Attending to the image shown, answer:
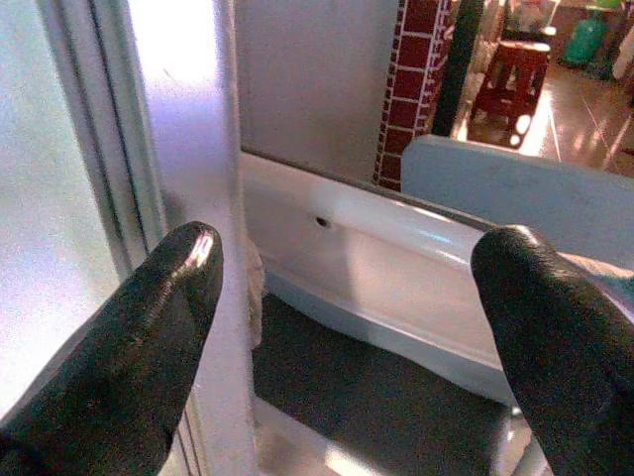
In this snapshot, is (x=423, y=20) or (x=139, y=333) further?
(x=423, y=20)

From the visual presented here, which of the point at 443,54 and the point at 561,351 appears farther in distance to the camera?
the point at 443,54

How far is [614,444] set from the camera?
0.190 feet

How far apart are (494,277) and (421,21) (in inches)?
23.39

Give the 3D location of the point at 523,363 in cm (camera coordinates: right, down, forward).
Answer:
(4.0, 2.6, 7.9)

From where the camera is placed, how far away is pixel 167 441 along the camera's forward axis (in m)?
0.070

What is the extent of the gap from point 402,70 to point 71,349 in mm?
656

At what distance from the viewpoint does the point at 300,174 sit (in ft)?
0.764

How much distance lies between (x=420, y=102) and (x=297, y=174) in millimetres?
479

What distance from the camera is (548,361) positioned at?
0.233 ft

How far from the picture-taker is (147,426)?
0.210ft

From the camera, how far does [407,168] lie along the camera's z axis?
23.69 inches

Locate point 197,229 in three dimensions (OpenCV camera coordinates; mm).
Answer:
(-28, -1, 95)

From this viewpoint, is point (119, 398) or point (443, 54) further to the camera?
point (443, 54)

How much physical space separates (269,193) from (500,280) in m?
0.170

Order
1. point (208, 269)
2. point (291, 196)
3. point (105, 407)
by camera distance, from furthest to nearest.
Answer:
point (291, 196), point (208, 269), point (105, 407)

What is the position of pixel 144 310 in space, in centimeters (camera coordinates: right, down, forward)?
(-2.8, 1.3, 6.5)

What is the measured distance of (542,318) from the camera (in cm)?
7.3

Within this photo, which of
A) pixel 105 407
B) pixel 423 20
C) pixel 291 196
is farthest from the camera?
pixel 423 20

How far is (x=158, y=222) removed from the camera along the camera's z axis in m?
0.114

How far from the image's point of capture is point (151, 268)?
0.076 m

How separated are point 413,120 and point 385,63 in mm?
103

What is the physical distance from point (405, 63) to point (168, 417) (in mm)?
648
